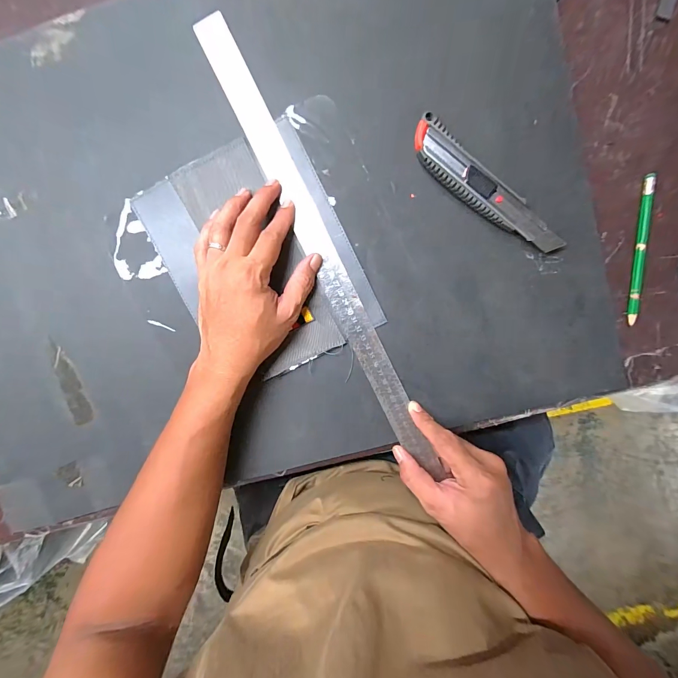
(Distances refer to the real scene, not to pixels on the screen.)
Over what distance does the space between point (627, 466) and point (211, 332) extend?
143.0 centimetres

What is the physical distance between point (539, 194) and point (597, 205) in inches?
2.18

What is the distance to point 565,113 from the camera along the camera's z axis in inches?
12.17

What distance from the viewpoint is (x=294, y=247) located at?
329mm

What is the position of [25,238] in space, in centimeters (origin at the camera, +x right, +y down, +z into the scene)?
(-31.9, -10.2, 34.1)

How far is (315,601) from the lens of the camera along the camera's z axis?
272 millimetres

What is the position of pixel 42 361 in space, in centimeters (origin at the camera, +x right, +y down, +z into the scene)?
(-31.4, 2.4, 35.4)

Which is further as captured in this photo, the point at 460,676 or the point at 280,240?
the point at 280,240

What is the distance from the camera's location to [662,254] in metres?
0.320

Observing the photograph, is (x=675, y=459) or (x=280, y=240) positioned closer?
(x=280, y=240)

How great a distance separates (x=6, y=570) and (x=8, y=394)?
77.8 centimetres

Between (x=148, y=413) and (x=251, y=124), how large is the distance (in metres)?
0.315

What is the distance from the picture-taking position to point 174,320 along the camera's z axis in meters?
0.349

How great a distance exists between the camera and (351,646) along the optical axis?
0.708 feet

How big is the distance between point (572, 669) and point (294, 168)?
0.453m

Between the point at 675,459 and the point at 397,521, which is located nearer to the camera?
the point at 397,521

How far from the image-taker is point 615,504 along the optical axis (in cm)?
114.8

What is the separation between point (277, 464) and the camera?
354 mm

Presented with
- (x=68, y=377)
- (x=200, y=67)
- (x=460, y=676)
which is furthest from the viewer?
(x=68, y=377)

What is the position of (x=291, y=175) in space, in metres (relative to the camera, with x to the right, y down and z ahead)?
(-0.046, -0.158, 0.323)

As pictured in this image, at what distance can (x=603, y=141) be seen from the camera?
12.30 inches

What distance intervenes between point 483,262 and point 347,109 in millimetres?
194

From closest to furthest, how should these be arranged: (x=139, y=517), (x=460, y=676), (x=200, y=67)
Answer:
(x=460, y=676) < (x=139, y=517) < (x=200, y=67)
